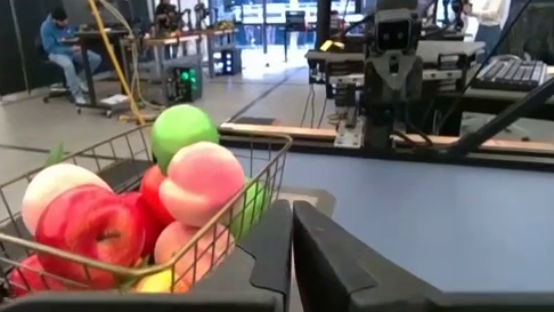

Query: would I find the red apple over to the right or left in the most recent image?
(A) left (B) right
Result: A
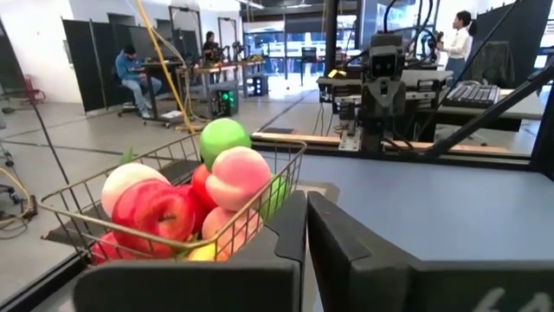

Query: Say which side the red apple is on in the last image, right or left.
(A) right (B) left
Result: B
